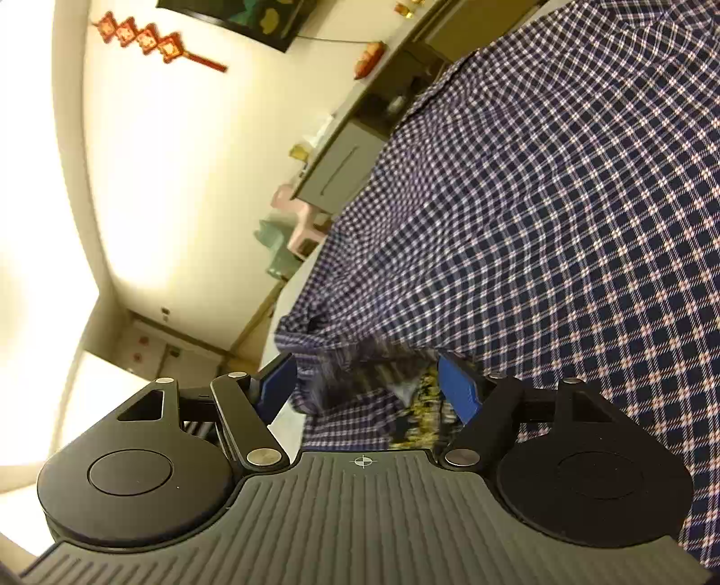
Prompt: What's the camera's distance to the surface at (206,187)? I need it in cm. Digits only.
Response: 215.9

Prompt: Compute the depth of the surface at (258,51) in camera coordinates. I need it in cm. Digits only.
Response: 133.5

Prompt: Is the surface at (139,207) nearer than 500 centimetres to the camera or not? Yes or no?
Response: Yes.

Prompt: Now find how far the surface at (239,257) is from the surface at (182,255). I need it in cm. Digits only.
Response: 63.4

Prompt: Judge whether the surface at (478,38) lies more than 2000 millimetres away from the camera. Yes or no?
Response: No.

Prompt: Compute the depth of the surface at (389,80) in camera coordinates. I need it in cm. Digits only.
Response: 127.2

